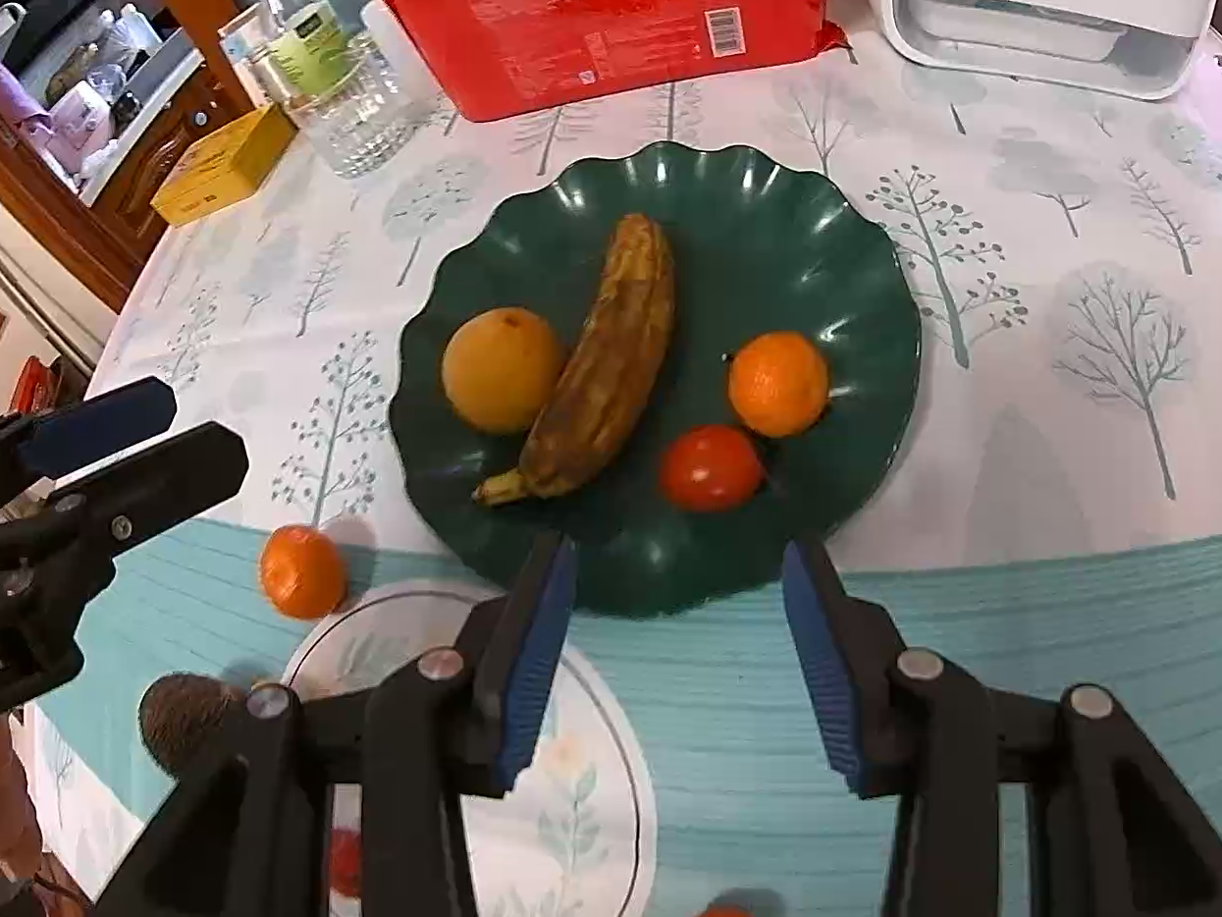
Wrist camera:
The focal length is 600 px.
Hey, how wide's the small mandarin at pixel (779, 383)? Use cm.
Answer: I'd estimate 4 cm.
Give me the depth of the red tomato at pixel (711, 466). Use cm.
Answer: The red tomato at pixel (711, 466) sits about 22 cm away.
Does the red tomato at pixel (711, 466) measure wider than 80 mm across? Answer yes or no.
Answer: no
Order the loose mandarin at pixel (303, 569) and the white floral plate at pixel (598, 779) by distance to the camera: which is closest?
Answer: The white floral plate sits closer.
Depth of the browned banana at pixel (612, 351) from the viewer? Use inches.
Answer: The camera is 9 in from the browned banana at pixel (612, 351).
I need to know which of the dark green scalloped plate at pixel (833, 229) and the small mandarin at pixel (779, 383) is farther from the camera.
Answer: The more distant is the dark green scalloped plate.
